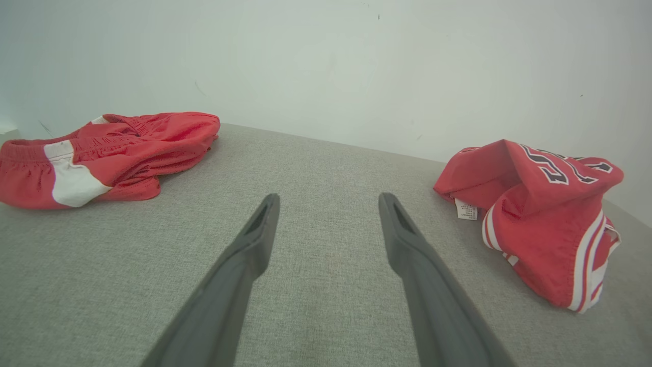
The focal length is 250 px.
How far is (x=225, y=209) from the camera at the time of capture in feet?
0.870

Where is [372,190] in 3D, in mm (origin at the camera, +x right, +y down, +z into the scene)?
(63, -5, 336)

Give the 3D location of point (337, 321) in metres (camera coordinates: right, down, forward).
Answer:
(0.009, 0.101, 0.194)

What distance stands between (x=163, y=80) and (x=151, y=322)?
0.644m

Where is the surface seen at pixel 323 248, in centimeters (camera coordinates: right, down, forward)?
(-0.3, 5.3, 24.4)

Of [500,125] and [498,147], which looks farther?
[500,125]

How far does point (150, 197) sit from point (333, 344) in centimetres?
23.7

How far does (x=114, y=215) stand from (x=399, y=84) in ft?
1.991

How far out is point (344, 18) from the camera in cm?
53.5

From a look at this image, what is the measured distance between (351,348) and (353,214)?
14.2 cm

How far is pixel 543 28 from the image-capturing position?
529mm

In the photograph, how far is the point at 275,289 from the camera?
206mm

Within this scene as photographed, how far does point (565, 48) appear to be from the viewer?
54.6 centimetres

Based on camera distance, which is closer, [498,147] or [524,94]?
[498,147]

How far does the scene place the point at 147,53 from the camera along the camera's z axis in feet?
1.891

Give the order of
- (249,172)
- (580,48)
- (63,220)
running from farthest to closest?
(580,48) > (249,172) > (63,220)

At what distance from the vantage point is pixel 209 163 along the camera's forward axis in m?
0.335

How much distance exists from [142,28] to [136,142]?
465mm

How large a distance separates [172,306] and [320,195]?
18.7 centimetres

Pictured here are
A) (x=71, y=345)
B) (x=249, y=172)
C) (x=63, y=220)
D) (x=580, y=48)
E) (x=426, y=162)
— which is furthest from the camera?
(x=580, y=48)

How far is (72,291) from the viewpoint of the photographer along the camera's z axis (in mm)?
177

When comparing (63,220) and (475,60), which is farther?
(475,60)

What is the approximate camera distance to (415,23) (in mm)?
535
